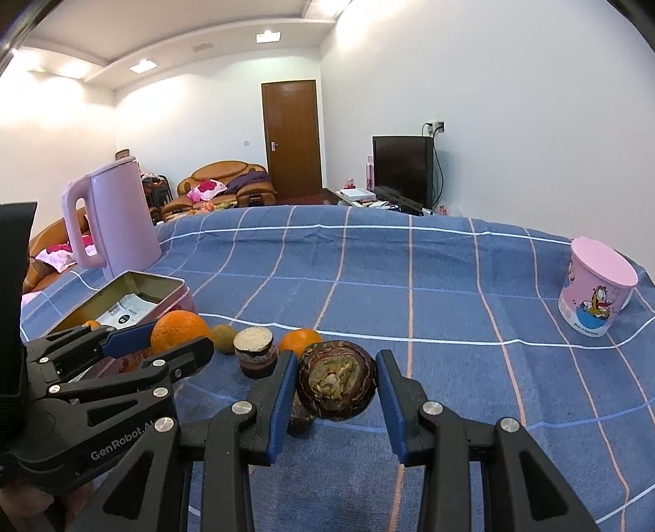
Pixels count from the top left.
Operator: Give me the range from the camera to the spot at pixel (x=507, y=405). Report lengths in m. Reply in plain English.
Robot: The spot at pixel (x=507, y=405) appears at a camera distance of 0.14 m.
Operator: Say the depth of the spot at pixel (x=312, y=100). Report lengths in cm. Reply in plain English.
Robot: The z-distance from the camera to the spot at pixel (x=312, y=100) is 378 cm.
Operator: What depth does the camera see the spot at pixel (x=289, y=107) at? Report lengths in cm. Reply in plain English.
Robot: From the viewpoint of this photo, the spot at pixel (x=289, y=107) is 374 cm away.
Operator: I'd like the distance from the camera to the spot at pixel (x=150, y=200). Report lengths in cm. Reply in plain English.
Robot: In this image, the depth of the spot at pixel (x=150, y=200) is roughly 318 cm.
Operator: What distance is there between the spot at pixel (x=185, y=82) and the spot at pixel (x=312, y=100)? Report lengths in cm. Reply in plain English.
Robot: The segment joining the spot at pixel (x=185, y=82) and the spot at pixel (x=312, y=100) has a length of 216 cm.
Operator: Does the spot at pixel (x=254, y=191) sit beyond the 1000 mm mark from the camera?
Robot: yes
